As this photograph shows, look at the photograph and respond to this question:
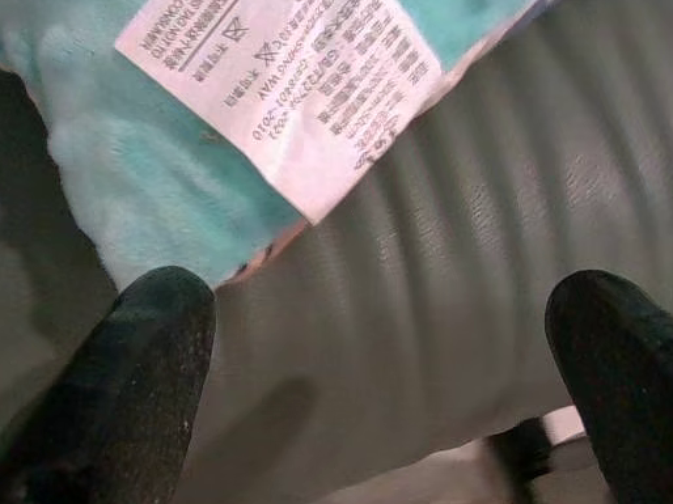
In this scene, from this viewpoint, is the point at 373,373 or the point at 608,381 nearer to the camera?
the point at 608,381

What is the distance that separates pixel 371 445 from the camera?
20.1 centimetres

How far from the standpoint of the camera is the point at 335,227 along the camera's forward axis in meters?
0.175

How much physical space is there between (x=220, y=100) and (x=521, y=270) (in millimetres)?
119

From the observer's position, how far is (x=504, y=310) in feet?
0.612

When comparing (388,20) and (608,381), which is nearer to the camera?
(608,381)

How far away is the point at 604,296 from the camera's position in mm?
85

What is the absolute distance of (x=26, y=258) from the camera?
6.28 inches

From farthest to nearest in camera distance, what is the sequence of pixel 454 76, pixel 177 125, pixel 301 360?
1. pixel 301 360
2. pixel 454 76
3. pixel 177 125

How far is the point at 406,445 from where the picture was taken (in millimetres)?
208

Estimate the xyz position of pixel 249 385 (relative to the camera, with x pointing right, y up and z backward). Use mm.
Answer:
(-28, -44, -173)

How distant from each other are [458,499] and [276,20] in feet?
1.926

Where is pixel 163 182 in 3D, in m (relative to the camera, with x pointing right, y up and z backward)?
(-0.041, 0.016, -0.127)

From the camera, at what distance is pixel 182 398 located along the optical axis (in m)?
0.084

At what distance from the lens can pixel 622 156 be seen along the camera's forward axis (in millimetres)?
190

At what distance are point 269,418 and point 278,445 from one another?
0.014 m

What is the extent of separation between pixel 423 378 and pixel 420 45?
11.3 centimetres

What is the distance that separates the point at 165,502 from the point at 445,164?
13.8cm

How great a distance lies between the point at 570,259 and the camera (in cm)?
18.7

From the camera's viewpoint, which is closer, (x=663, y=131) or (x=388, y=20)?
(x=388, y=20)

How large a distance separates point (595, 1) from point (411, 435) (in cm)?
18.1

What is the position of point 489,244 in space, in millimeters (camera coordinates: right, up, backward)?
(53, 2, -183)

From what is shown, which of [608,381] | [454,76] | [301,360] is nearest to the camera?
[608,381]
